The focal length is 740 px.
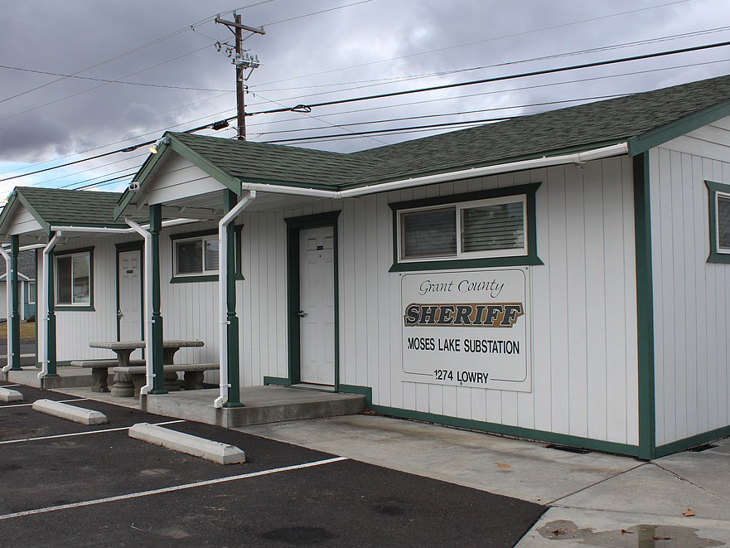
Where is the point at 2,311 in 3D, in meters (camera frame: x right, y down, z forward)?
(-23.74, 2.44, 48.12)

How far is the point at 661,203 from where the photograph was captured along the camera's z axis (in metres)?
7.50

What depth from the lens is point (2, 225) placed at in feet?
48.3

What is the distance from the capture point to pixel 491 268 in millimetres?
8508

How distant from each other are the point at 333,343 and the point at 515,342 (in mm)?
3135

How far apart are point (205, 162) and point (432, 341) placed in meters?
3.54

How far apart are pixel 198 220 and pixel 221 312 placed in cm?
306

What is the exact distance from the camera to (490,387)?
8.48m

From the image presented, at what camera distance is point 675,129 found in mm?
7281

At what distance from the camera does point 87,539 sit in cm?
489

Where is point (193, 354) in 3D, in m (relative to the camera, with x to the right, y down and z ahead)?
(-3.09, 1.45, 13.32)

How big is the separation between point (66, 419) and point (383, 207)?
16.5 ft

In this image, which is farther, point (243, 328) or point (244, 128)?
point (244, 128)

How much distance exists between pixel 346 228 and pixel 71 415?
4.40 m

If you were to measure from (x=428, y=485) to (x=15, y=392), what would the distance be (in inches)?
323

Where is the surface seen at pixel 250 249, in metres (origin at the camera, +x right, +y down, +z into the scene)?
(-1.84, -0.39, 11.88)

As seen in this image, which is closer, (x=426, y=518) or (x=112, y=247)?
(x=426, y=518)

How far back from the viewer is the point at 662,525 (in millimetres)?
5233

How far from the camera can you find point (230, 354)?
29.1 ft

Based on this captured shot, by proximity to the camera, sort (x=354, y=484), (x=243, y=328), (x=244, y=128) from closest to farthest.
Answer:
(x=354, y=484)
(x=243, y=328)
(x=244, y=128)

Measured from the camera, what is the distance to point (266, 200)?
10.2 m

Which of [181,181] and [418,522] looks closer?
[418,522]

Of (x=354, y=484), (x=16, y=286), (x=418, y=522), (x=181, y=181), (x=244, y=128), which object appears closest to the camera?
(x=418, y=522)
